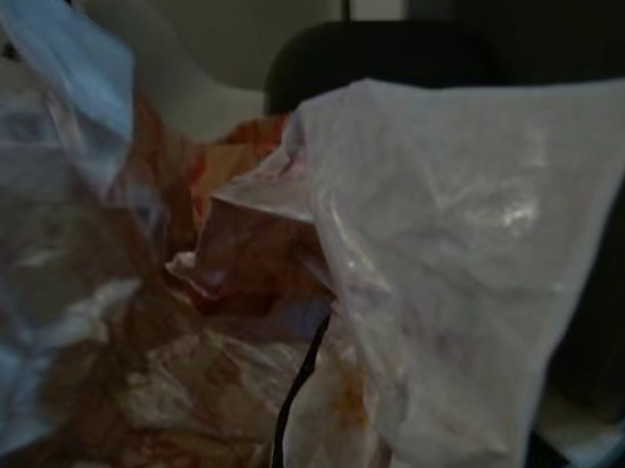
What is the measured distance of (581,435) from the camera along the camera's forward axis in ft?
3.067

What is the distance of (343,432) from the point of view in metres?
0.071

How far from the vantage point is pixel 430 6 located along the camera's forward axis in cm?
96.0

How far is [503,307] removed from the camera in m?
0.070

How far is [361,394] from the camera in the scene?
7.2 cm

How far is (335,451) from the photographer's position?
6.9 cm
